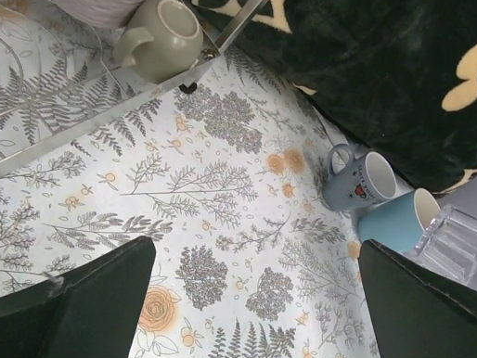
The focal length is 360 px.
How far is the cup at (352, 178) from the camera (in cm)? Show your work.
True size ~ 9.4 cm
Endpoints: (328, 175), (396, 185)
Size in the image = sqrt((396 - 328)**2 + (185 - 175)**2) = 69 px
Depth = focal length * true size / size in the image = 360 * 9.4 / 69 = 49.0 cm
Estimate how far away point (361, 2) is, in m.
0.39
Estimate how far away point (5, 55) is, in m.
0.31
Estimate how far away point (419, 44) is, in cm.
42.6
